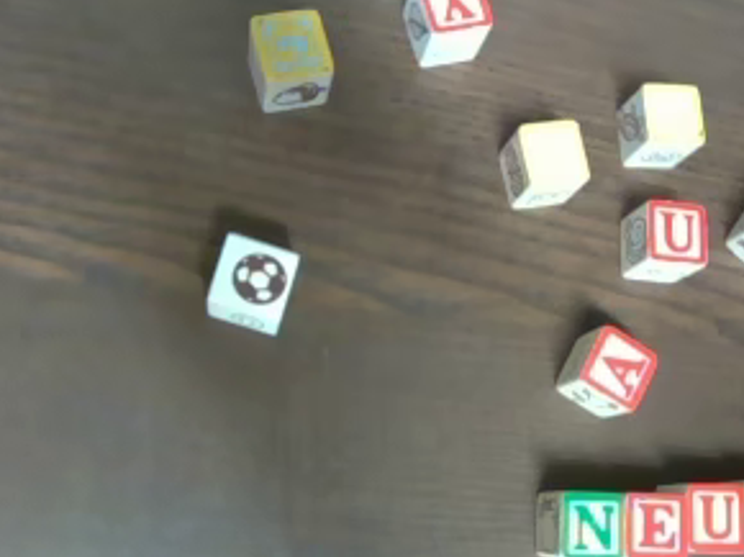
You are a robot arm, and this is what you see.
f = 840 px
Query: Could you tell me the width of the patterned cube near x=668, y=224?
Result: 3.9 centimetres.
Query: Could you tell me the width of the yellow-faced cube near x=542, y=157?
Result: 3.7 centimetres.
